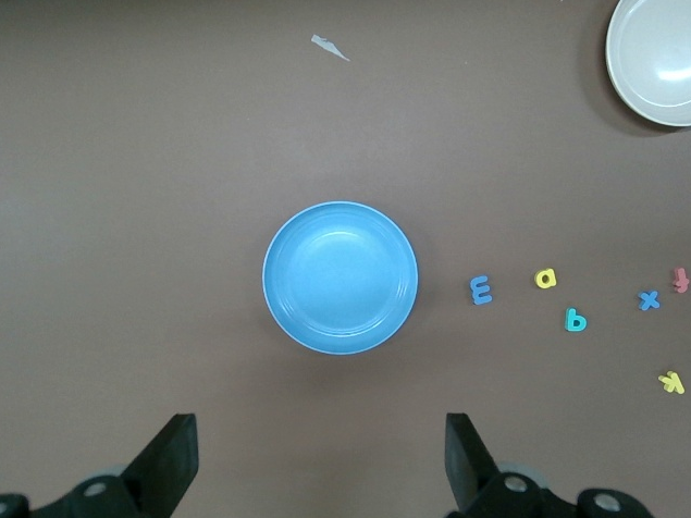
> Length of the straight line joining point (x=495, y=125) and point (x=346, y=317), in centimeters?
31.5 cm
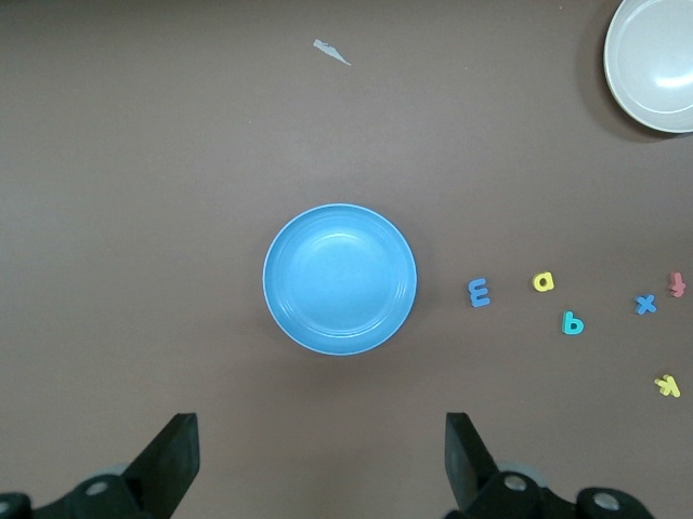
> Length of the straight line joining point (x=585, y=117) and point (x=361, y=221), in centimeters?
32.4 cm
